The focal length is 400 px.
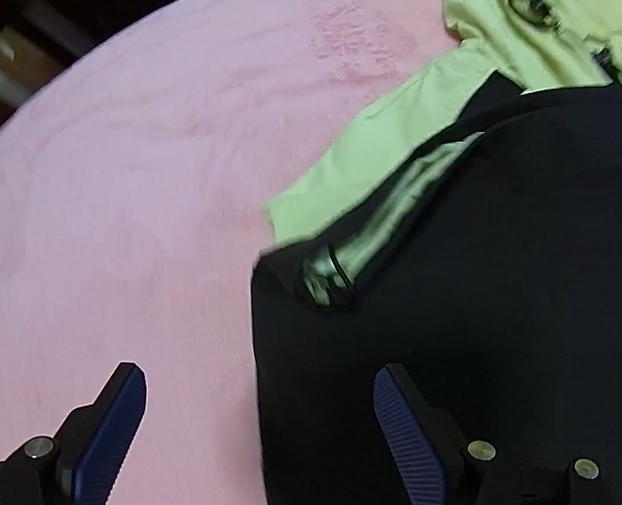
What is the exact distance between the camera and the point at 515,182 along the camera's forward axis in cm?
19.5

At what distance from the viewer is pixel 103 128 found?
15.85 inches

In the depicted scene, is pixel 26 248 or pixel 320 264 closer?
pixel 320 264

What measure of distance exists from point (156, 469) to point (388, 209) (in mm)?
245

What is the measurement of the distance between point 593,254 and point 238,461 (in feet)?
0.801

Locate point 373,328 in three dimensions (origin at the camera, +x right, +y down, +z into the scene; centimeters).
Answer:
(3.4, 4.1, 20.9)

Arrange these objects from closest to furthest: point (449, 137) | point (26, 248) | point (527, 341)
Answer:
1. point (527, 341)
2. point (449, 137)
3. point (26, 248)

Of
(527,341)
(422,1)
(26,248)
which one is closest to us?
(527,341)

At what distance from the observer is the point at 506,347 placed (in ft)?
0.586

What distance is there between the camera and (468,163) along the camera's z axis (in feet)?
0.685

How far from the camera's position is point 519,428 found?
165 millimetres

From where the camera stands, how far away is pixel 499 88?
8.91 inches

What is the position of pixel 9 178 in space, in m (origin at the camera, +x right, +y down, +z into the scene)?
(-0.479, -0.127, 0.492)

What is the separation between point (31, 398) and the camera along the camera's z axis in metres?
0.331

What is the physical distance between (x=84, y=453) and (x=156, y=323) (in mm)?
238

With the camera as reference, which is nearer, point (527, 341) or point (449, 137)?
point (527, 341)

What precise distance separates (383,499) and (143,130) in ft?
1.262

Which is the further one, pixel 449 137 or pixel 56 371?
pixel 56 371

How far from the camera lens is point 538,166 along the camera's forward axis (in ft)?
0.625

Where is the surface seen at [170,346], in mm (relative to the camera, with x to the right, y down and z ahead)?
(-104, 71, 276)

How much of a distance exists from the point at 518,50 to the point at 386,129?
0.379 ft

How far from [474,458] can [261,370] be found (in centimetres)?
18.2

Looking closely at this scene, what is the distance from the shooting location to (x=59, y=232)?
38.5cm
